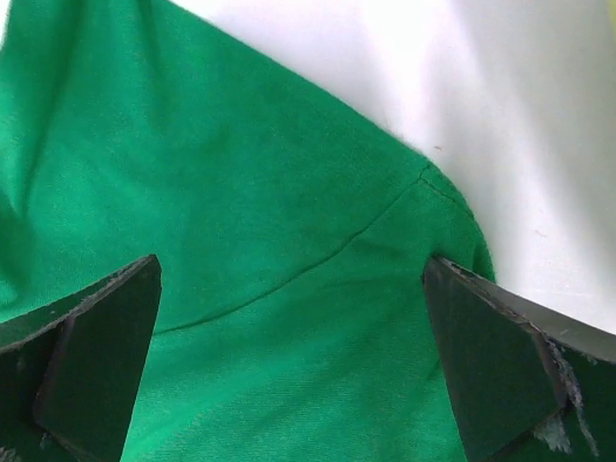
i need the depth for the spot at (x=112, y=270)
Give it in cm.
18.0 centimetres.
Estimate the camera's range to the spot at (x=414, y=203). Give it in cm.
15.0 centimetres.
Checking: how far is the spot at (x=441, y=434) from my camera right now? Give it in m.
0.155 metres.
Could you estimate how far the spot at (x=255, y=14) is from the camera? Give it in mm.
153 millimetres.
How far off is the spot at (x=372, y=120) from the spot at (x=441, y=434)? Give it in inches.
4.2 inches.
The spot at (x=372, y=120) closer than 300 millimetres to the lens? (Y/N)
Y.
